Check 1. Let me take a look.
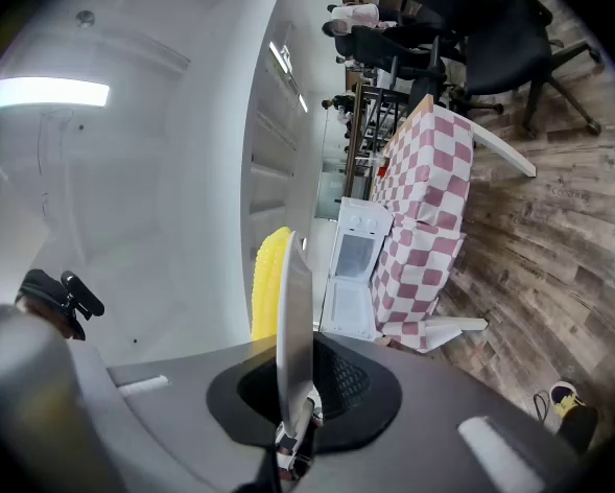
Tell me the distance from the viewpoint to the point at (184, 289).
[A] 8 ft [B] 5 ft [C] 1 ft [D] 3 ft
[A] 8 ft

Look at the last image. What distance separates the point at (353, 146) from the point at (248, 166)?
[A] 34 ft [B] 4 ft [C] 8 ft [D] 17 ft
[B] 4 ft

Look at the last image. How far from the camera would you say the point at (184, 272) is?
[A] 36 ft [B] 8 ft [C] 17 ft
[B] 8 ft

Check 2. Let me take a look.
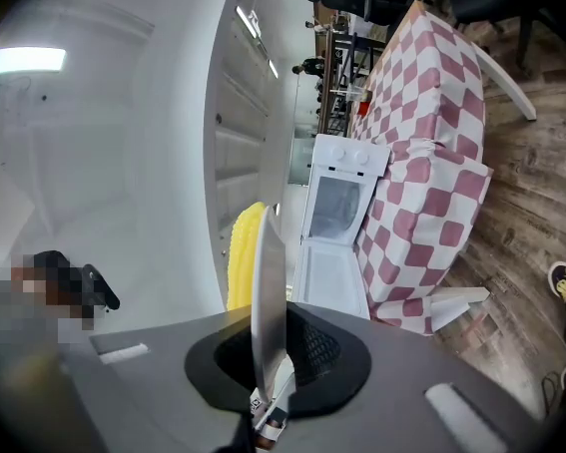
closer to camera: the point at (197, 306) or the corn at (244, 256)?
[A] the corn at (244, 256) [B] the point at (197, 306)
[A] the corn at (244, 256)

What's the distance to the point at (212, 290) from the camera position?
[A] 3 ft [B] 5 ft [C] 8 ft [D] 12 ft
[C] 8 ft

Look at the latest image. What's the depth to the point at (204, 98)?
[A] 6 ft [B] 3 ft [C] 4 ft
[C] 4 ft

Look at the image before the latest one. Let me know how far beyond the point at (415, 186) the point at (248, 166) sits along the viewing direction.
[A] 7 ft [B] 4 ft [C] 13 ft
[B] 4 ft

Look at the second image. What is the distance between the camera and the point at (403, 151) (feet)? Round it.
1 ft.

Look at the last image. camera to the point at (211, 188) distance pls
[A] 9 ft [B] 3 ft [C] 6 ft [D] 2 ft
[C] 6 ft

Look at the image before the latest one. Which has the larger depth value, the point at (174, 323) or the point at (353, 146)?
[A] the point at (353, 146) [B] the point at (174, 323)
[B] the point at (174, 323)

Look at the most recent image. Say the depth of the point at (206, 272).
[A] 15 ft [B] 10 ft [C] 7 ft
[C] 7 ft

